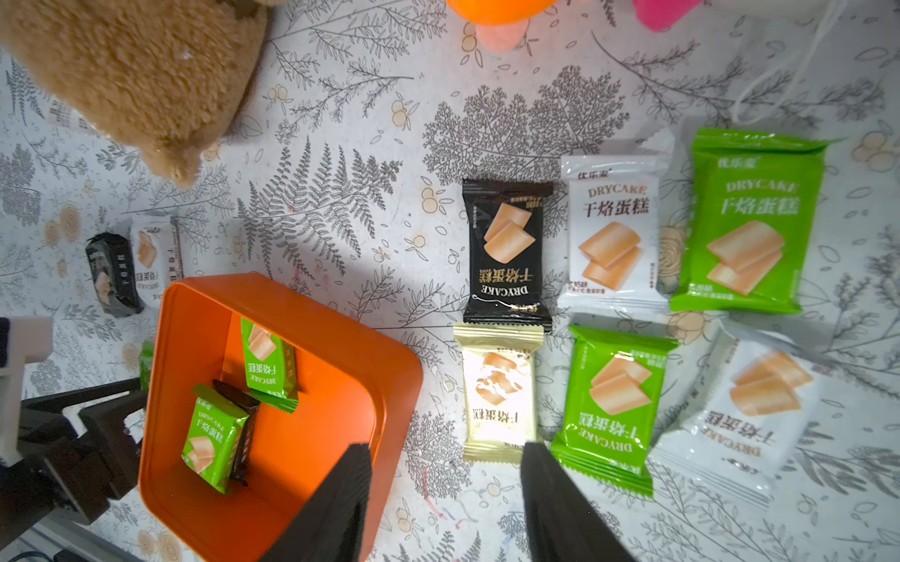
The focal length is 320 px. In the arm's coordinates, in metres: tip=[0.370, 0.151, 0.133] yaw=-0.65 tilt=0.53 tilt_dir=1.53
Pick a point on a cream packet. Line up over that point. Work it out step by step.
Cream packet: at (497, 394)
Spot straight below the gripper: (499, 366)
Offset right in the picture ~ -0.001 m
Offset up in the picture ~ -0.017 m
Picture right, in the arm's axes = (cos(yaw), sin(yaw)) = (cos(-0.65), sin(-0.65)) = (0.796, -0.605)
Picture up, in the arm's axes = (-sin(yaw), cos(yaw)) = (0.605, 0.796)
Move = offset right * picture right + offset up * picture up = -0.001 * (0.796, -0.605) + (-0.017) * (0.605, 0.796) = (-0.011, -0.013) m
Target = tip + move = (0.370, 0.151) + (-0.011, -0.013) = (0.359, 0.138) m
Length of the move = sqrt((-0.011)**2 + (-0.013)**2) = 0.017 m
Lined up already (within 0.02 m)? 0.017 < 0.02, so yes
